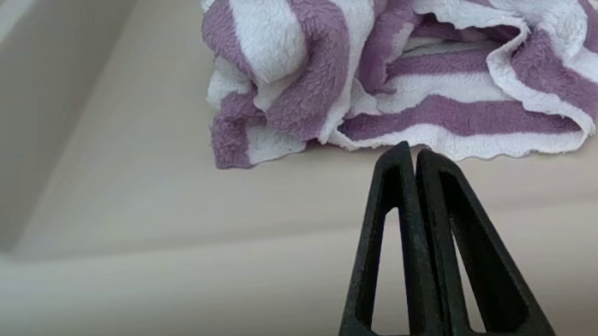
camera depth of the spot at (38, 184) (cm): 26.5
the spot at (211, 288) depth from viewpoint (cm): 21.0
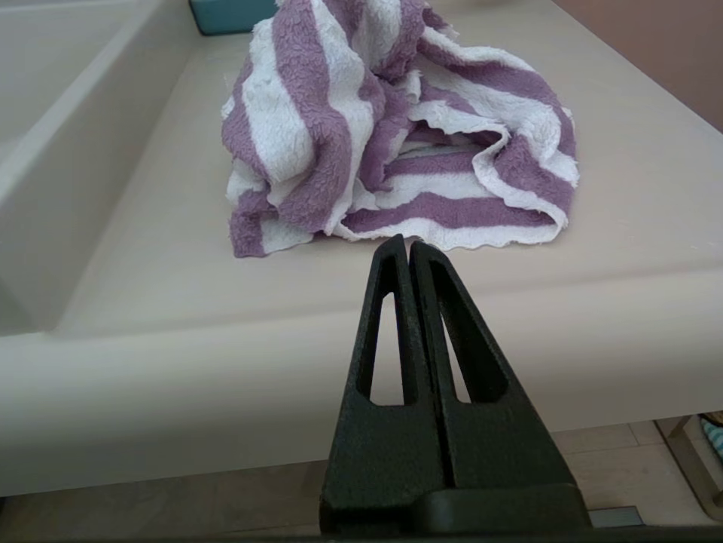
camera depth of the spot at (88, 357) (cm): 21.4
the spot at (189, 342) depth from viewpoint (cm): 21.3
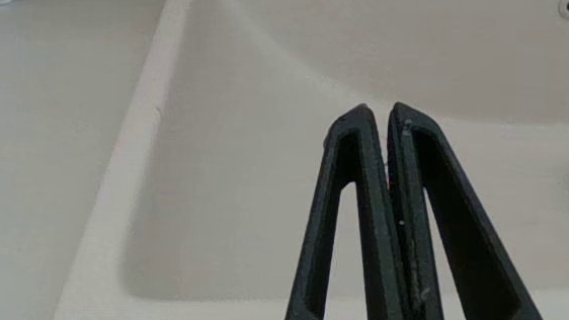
camera depth of the spot at (64, 40) (cm): 48.7
the spot at (109, 260) depth from viewpoint (cm): 20.2
